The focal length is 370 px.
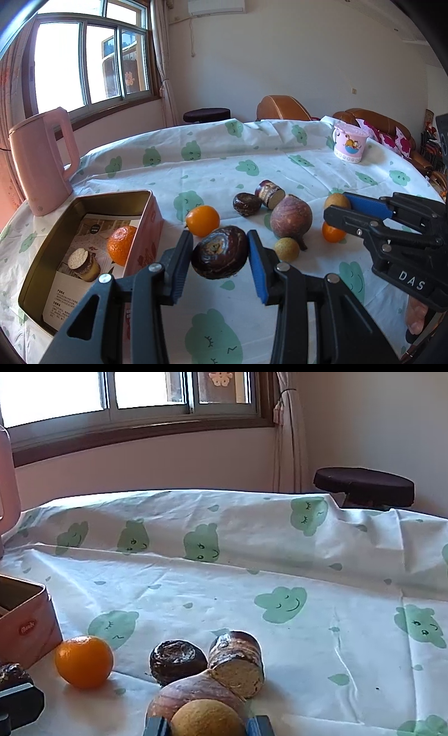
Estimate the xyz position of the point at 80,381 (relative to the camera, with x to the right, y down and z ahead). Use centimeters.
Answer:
(-58.8, -77.3, 136.2)

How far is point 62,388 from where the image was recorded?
4.282 ft

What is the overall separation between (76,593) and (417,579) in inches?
13.48

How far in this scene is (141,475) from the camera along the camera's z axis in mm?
1600

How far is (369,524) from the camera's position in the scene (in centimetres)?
37.7

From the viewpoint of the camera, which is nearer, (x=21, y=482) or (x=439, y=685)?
(x=439, y=685)

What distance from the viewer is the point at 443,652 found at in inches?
9.51

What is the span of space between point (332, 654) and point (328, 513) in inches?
7.61

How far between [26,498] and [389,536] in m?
1.235

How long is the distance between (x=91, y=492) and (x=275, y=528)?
3.924 feet

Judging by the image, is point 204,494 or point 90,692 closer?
point 90,692

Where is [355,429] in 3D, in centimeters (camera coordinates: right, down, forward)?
(89.0, -88.8, 230.3)

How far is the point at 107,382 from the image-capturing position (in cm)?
142.5

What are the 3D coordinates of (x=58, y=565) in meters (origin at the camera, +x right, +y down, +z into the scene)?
(-0.201, 0.007, 0.417)

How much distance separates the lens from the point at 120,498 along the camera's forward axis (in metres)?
0.488

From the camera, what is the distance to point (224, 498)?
445 millimetres

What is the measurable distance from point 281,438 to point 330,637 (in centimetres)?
224.1

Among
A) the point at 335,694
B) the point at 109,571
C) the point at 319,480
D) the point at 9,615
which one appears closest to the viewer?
the point at 335,694

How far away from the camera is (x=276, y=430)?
2.348 m

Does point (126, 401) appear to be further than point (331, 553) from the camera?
Yes

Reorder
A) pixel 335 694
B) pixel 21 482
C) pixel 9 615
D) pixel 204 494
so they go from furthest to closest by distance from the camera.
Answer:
pixel 21 482 → pixel 204 494 → pixel 9 615 → pixel 335 694

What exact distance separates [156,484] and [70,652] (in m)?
1.531

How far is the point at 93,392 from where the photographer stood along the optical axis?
1427mm
